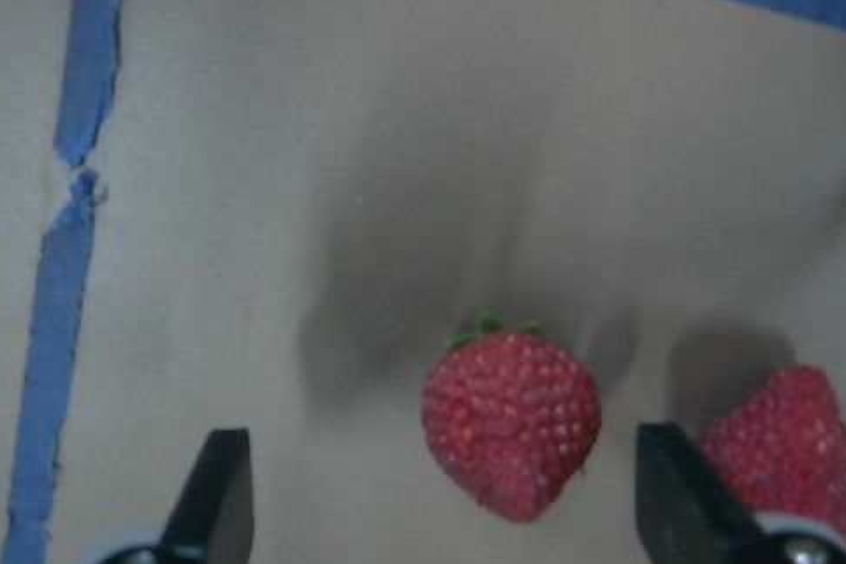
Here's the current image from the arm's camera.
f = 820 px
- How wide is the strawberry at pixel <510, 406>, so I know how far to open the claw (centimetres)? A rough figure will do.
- 3 centimetres.
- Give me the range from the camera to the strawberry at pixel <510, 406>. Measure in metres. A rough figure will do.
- 0.13 metres.
